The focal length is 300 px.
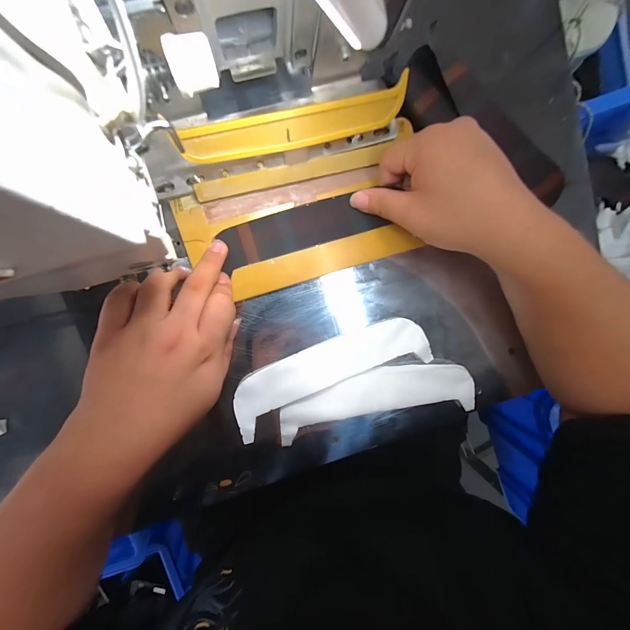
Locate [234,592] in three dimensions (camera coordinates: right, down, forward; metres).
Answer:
(-0.067, 0.229, 0.246)

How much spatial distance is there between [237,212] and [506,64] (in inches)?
11.47

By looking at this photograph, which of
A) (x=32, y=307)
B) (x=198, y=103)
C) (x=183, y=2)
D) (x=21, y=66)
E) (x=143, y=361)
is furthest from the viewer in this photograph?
(x=32, y=307)

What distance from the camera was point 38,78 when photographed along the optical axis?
0.232ft

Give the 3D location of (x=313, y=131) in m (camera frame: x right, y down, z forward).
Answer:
(-0.001, -0.148, 0.239)

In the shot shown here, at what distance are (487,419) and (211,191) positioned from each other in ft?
2.086

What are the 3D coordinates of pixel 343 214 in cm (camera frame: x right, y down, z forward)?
(2.7, -9.5, 27.9)

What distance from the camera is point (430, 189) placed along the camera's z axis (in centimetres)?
22.0

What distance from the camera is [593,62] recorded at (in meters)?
0.800

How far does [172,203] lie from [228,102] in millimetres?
119

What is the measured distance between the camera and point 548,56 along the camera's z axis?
0.289m

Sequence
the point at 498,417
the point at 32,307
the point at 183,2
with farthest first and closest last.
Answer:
the point at 498,417 > the point at 32,307 > the point at 183,2

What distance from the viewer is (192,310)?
22.7 centimetres

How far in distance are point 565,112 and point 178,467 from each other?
585 mm

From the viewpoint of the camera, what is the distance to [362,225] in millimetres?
282

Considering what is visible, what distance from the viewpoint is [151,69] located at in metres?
0.117

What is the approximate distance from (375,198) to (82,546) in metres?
0.356

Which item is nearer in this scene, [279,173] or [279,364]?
[279,173]

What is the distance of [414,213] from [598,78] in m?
1.034

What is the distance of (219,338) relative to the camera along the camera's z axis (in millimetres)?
232

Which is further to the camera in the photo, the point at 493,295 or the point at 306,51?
the point at 493,295

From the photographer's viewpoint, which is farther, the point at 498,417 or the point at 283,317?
the point at 498,417

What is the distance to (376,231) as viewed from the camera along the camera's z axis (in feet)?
0.907
